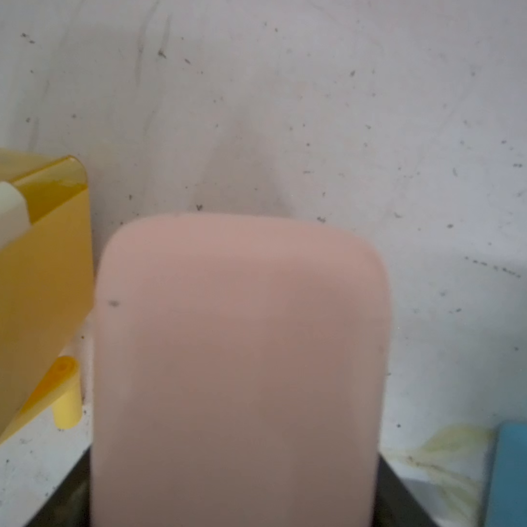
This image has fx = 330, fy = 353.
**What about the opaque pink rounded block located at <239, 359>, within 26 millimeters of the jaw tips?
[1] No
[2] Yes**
1

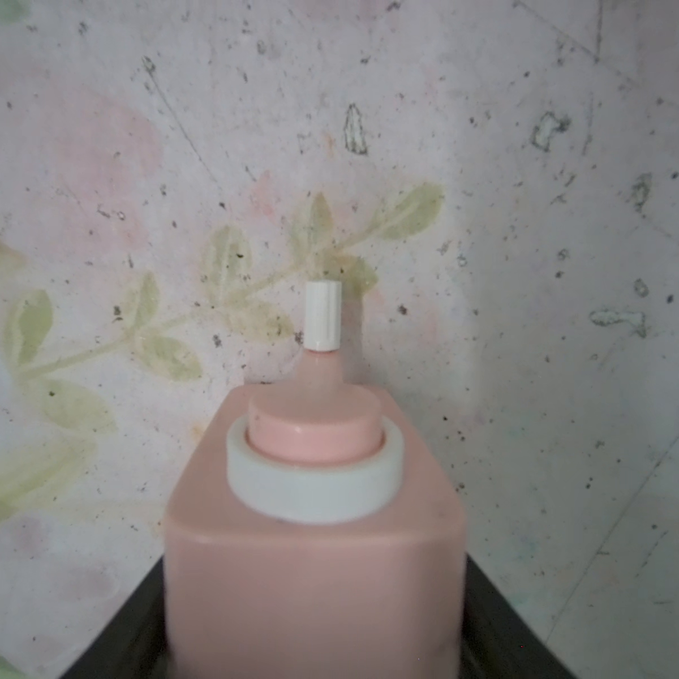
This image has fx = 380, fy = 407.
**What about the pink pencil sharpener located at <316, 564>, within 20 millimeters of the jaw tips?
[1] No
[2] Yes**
1

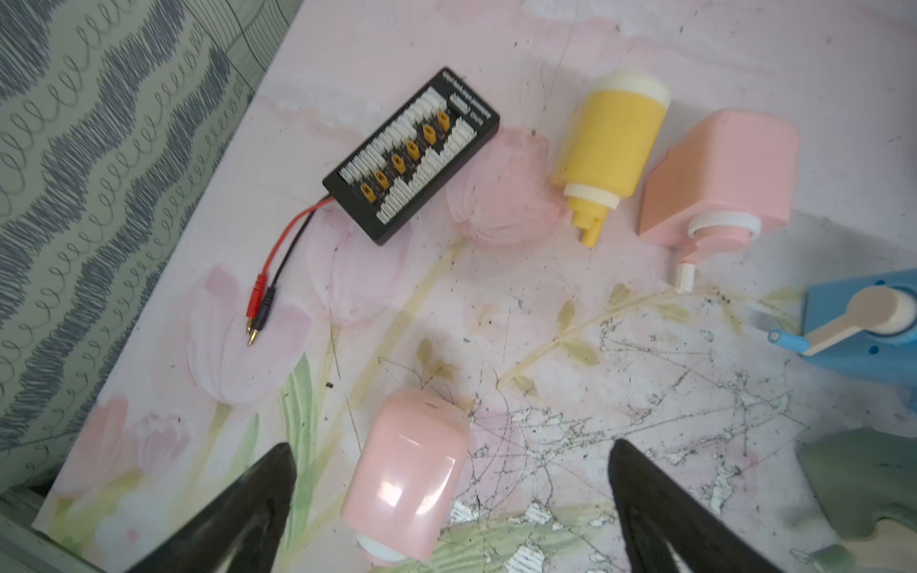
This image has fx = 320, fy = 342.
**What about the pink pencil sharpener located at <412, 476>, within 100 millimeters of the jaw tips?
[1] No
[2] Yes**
2

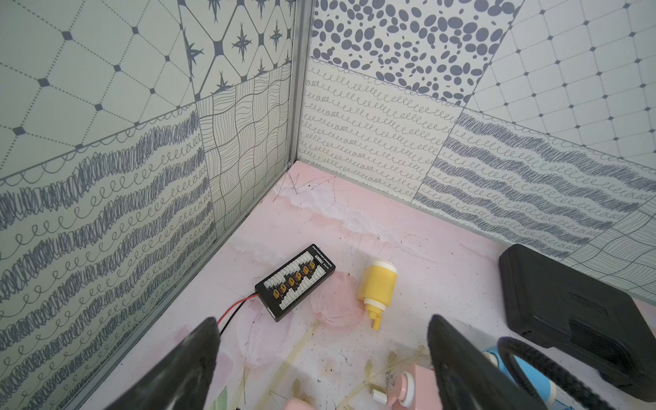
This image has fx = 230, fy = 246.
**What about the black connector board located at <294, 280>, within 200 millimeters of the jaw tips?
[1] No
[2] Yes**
1

